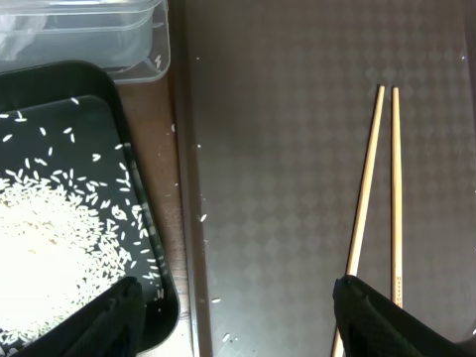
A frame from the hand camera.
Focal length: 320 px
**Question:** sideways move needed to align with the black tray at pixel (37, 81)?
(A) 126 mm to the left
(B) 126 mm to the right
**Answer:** A

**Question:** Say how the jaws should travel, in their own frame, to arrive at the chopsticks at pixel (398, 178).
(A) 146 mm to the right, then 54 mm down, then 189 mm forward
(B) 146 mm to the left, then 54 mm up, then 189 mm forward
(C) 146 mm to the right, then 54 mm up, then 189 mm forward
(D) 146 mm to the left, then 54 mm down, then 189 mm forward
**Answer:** A

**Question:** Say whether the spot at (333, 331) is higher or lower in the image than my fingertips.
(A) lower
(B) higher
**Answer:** A

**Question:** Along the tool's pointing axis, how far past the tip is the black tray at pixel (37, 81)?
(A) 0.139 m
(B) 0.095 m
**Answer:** A

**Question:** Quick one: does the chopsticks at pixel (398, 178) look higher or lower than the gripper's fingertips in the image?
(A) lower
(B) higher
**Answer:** B

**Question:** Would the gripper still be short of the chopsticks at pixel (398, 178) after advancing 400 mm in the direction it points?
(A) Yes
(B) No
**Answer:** B

